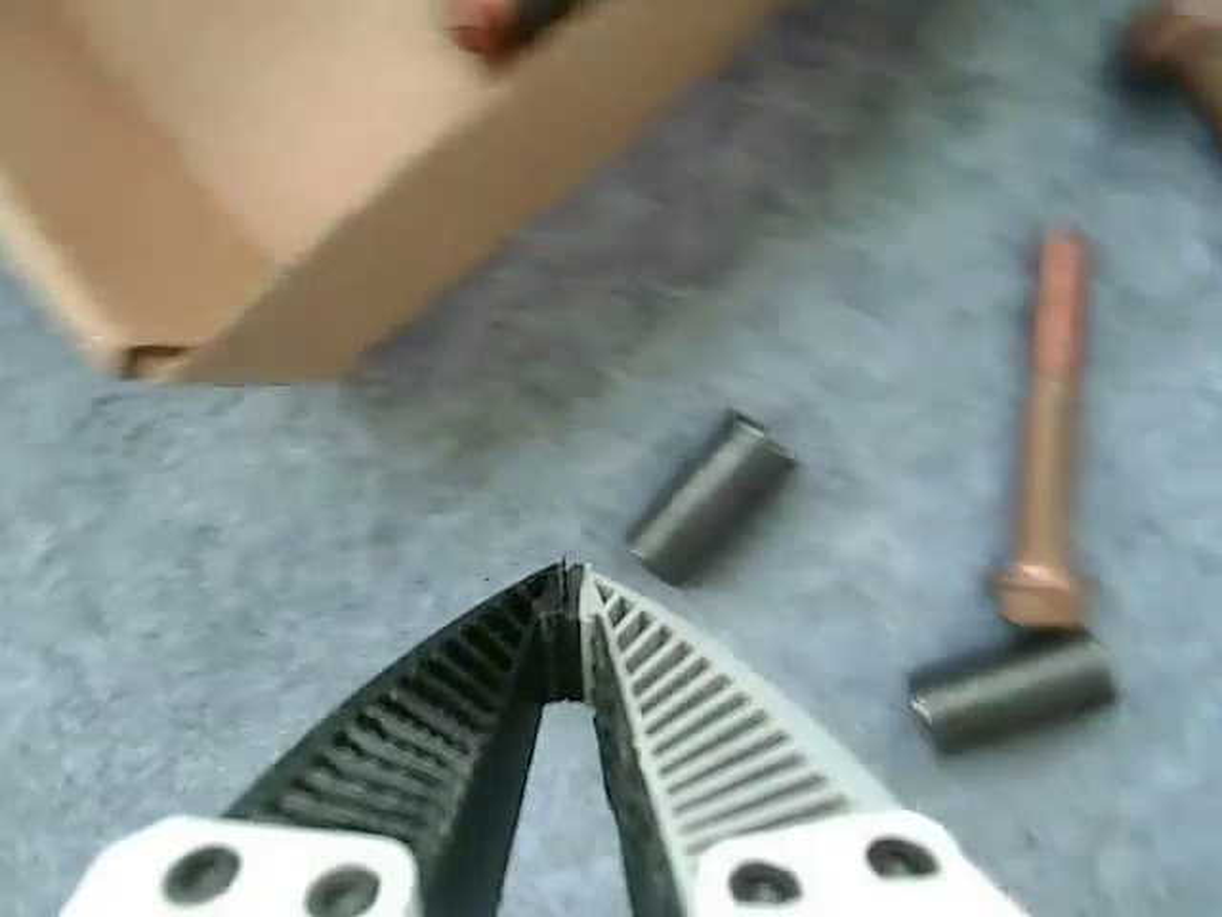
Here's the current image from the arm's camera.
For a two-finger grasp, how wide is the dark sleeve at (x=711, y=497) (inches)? 0.6
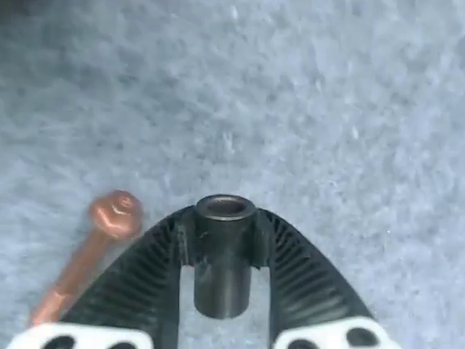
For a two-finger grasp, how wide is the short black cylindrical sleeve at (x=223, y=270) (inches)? 0.7
